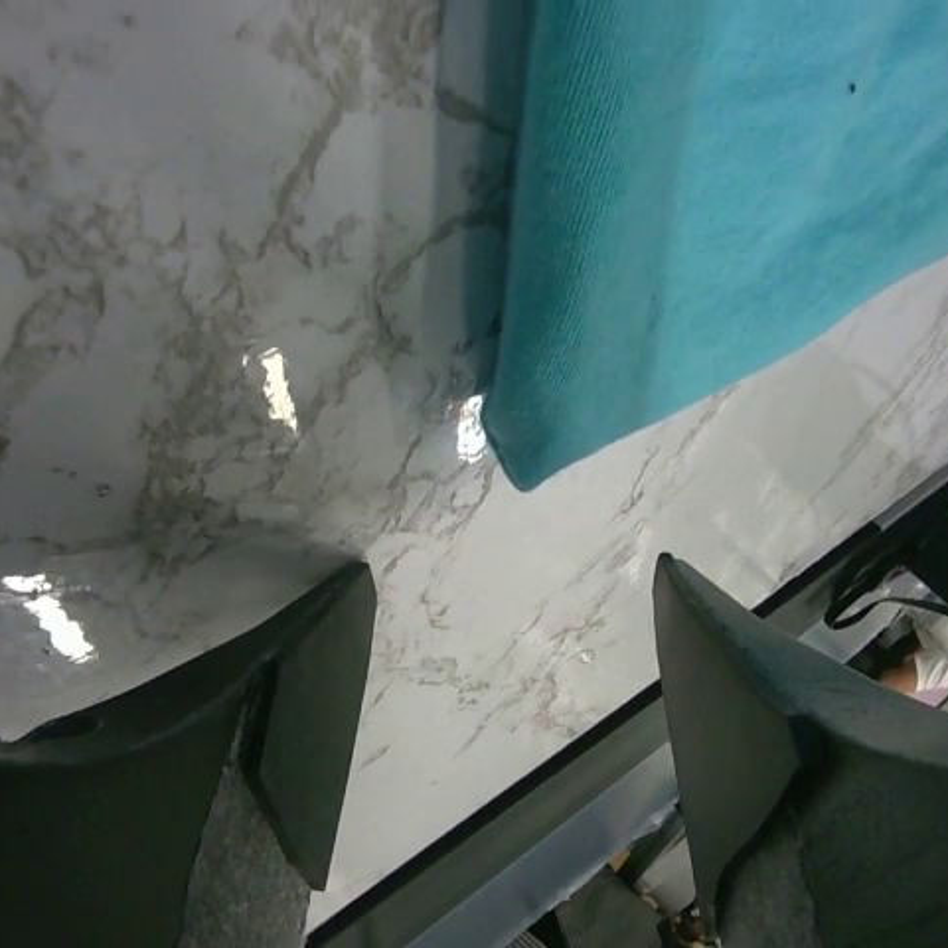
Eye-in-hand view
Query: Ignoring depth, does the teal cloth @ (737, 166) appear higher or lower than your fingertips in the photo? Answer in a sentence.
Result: In the photo, the teal cloth @ (737, 166) appears higher than the fingertips.
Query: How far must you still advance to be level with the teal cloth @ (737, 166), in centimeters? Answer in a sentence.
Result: Along the gripper's pointing direction, the teal cloth @ (737, 166) lies ahead of the fingertips by 2 cm.
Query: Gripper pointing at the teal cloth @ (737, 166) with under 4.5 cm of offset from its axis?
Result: No
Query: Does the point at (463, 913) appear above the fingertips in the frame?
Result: No.
